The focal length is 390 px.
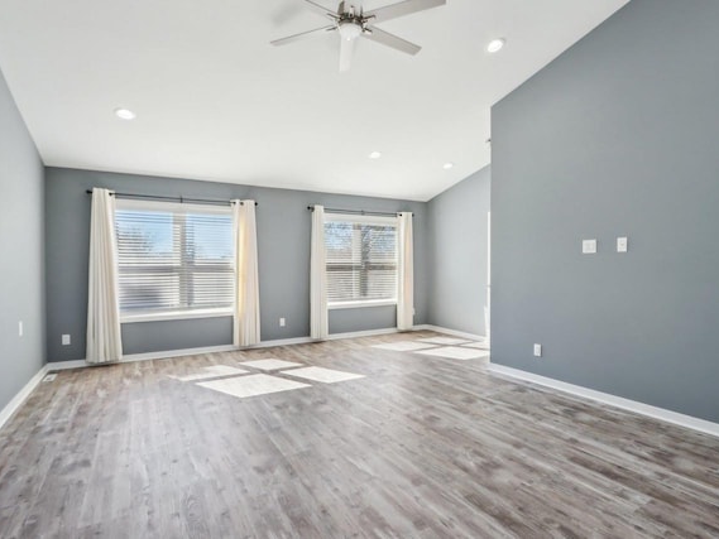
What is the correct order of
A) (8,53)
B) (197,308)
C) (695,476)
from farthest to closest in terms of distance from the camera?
(197,308) → (8,53) → (695,476)

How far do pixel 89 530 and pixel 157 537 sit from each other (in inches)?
13.5

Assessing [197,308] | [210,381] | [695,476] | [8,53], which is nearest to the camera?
[695,476]

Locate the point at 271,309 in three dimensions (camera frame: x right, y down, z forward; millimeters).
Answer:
(-1348, 618, 5988)

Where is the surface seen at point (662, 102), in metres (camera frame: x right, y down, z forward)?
(2.41, -1.32, 3.00)

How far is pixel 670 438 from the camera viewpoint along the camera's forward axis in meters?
2.63

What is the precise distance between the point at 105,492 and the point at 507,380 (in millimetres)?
3484

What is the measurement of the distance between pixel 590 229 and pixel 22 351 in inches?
210

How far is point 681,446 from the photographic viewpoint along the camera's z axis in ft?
8.28

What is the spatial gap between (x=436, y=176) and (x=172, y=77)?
408 centimetres

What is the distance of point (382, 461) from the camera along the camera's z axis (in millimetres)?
2397

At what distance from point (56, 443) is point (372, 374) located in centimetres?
277

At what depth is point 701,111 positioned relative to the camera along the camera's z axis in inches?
110

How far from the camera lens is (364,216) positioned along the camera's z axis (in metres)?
6.82

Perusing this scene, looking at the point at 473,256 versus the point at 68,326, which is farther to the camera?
the point at 473,256

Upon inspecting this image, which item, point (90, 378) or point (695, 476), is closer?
point (695, 476)

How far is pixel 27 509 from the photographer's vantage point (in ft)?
6.51

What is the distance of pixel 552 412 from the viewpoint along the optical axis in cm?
314

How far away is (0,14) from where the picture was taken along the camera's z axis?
2.63 metres

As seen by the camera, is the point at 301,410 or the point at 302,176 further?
the point at 302,176

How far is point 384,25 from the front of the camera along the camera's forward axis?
3.15 meters

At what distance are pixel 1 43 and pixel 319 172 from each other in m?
3.46

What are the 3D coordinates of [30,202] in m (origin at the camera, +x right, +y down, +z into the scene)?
(-3.35, -0.68, 4.07)
